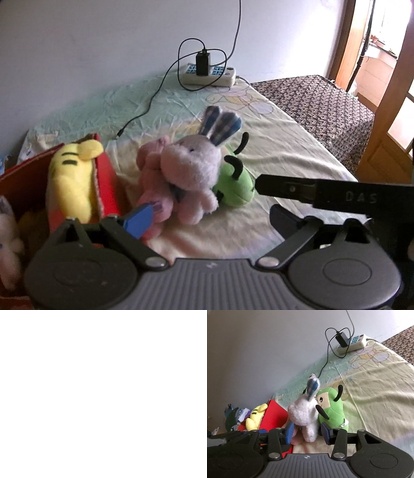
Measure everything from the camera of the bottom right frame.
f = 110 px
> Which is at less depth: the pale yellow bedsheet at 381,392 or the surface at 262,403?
the pale yellow bedsheet at 381,392
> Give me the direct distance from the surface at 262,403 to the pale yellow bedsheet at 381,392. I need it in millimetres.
~939 mm
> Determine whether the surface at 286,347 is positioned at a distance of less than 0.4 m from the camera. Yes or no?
no
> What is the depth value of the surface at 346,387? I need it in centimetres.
~34.6 cm
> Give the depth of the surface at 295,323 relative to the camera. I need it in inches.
~21.2 in
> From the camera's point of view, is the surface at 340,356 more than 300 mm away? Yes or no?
yes
